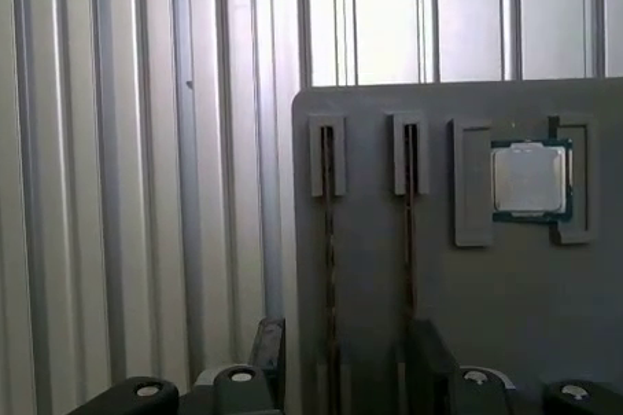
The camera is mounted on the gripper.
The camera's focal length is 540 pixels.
Q1. I'm wondering whether the square processor chip is less wide than 5cm. Answer yes or no.
A1. Yes

